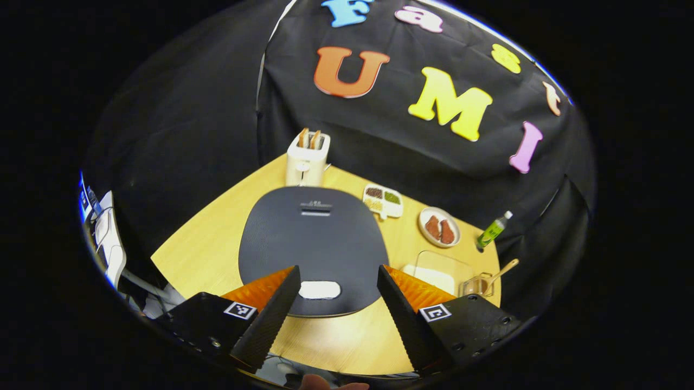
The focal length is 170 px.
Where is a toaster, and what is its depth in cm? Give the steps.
Position in the image: (307, 157)
Edges: (287, 158), (326, 160)
Apparent size = √((326 - 287)² + (160 - 158)²) = 39 px
Actual size ≈ 11.8 cm
Distance = focal length · actual size / apparent size = 170 · 11.8 / 39 = 51.4 cm
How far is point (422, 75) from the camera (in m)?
0.51
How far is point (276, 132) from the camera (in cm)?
85.7
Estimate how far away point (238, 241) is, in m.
0.37
